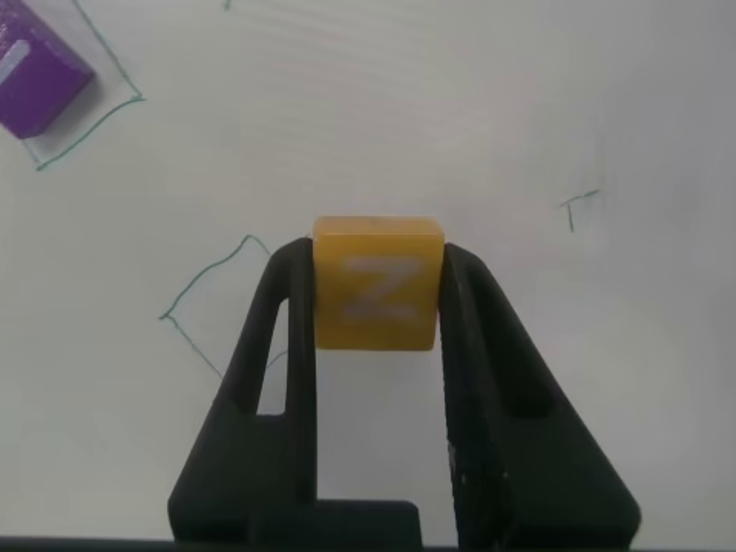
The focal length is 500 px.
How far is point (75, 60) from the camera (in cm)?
15.2
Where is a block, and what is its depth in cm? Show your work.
Location: (377, 253)
Endpoints: (378, 218), (378, 350)
Size in pixels = 350 - 218 = 132 px
True size ≈ 3.3 cm
Distance from the camera = focal length × true size / size in pixels = 500 × 3.3 / 132 = 12.5 cm
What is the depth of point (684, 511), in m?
0.264
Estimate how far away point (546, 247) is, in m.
0.200
